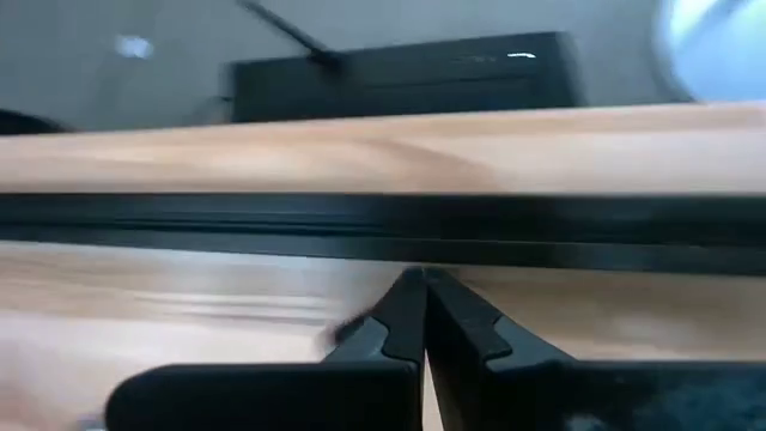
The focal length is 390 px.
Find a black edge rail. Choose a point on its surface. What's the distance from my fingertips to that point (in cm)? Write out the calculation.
Where the fingertips would meet: pixel (428, 282), depth ≈ 10.9 cm
Black edge rail: pixel (674, 234), depth ≈ 11.0 cm
Forward = object depth − fingertip depth = 11.0 − 10.9 = 0.1 cm
Right of the fingertips ≈ 7.1 cm
Down from the fingertips ≈ -1.4 cm
Total distance = √(forward² + right² + down²) = √(0.1² + 7.1² + (-1.4)²) = 7.2 cm
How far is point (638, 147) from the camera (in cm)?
11.3
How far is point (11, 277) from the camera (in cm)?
18.5
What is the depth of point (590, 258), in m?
0.117
